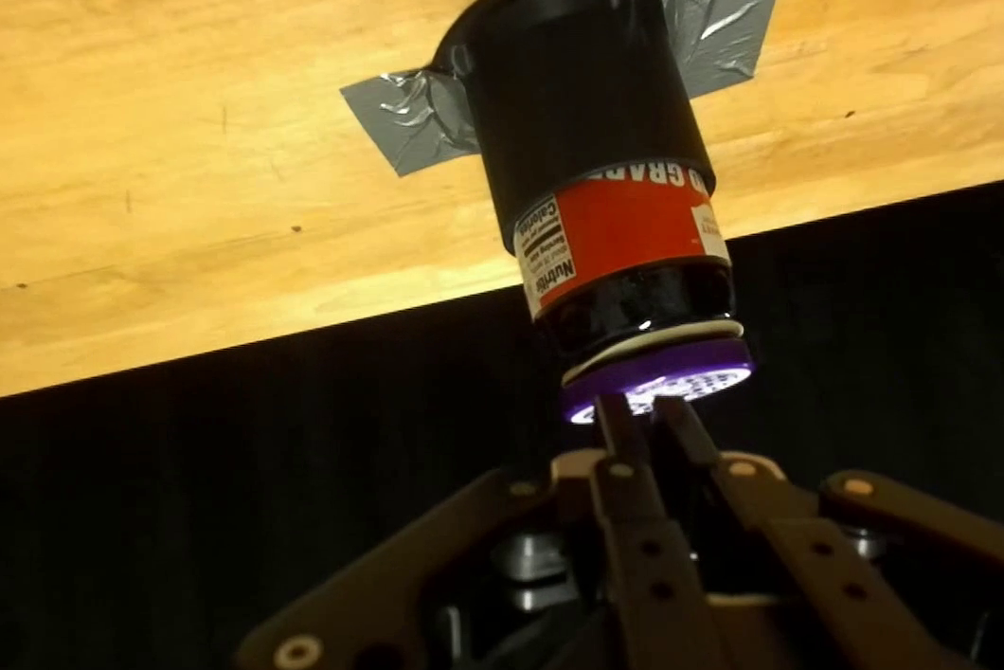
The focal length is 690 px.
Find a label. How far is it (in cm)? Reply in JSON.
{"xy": [631, 219], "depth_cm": 21.5}
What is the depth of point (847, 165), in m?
0.43
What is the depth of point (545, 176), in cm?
22.3
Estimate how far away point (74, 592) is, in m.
0.73
